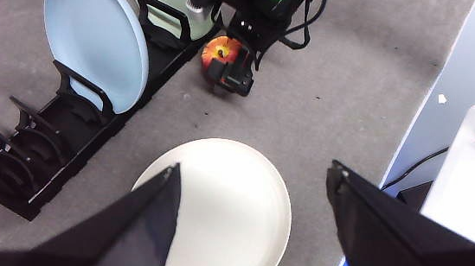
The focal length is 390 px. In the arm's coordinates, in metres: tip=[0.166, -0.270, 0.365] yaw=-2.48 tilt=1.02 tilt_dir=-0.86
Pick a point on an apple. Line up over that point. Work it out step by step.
Apple: pixel (221, 47)
Going straight down, the gripper lands: below the picture
Gap right in the picture ≈ -0.069 m
Gap up in the picture ≈ 0.340 m
Picture right, in the arm's axes = (cos(yaw), sin(yaw)) = (cos(-2.48), sin(-2.48)) = (-0.789, -0.614)
Picture up, in the arm's axes = (-sin(yaw), cos(yaw)) = (0.614, -0.789)
Move = gap right × picture right + gap up × picture up = -0.069 × (-0.789, -0.614) + 0.340 × (0.614, -0.789) = (0.263, -0.226) m
Goal = tip + move = (0.166, -0.270) + (0.263, -0.226) = (0.429, -0.496) m
Distance to move = √(0.263² + (-0.226)²) = 0.347 m
Lined up before the move (within 0.02 m)? 0.347 ≥ 0.02, so no
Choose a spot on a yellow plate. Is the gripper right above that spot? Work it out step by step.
Yellow plate: pixel (224, 220)
Going straight down, the gripper lands: below the picture
Gap right in the picture ≈ -0.067 m
Gap up in the picture ≈ 0.116 m
Picture right, in the arm's axes = (cos(yaw), sin(yaw)) = (cos(-2.48), sin(-2.48)) = (-0.789, -0.614)
Picture up, in the arm's axes = (-sin(yaw), cos(yaw)) = (0.614, -0.789)
Move = gap right × picture right + gap up × picture up = -0.067 × (-0.789, -0.614) + 0.116 × (0.614, -0.789) = (0.124, -0.050) m
Goal = tip + move = (0.166, -0.270) + (0.124, -0.050) = (0.290, -0.320) m
Distance to move = √(0.124² + (-0.050)²) = 0.134 m
Lined up (within 0.02 m)? 0.134 ≥ 0.02, so no
